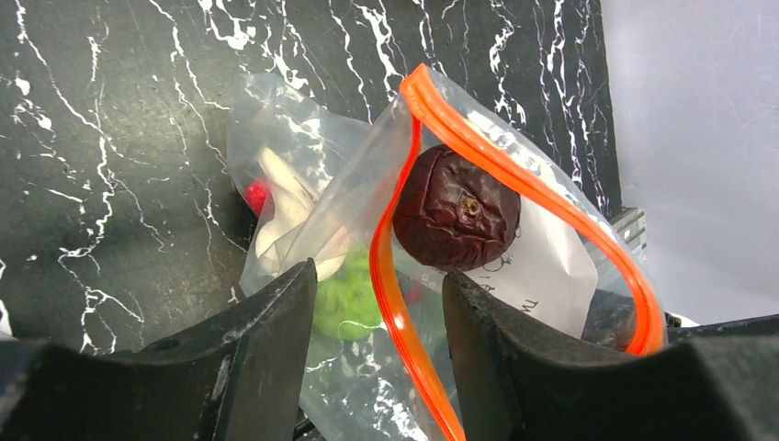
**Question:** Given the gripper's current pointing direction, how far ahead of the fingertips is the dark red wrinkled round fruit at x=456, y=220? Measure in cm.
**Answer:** 0.7 cm.

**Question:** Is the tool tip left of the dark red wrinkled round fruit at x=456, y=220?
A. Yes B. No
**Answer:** A

